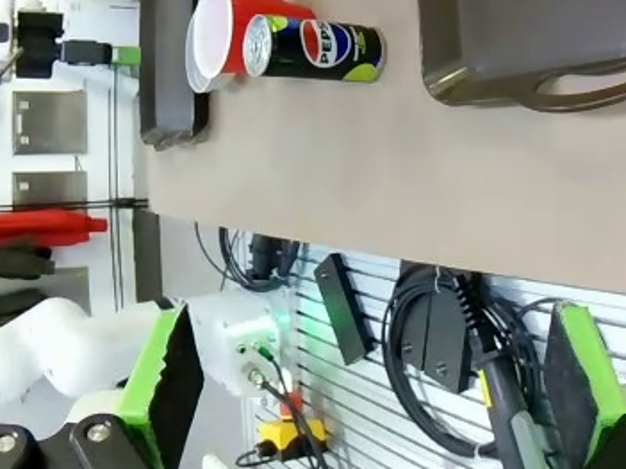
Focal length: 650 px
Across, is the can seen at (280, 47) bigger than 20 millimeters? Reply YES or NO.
YES
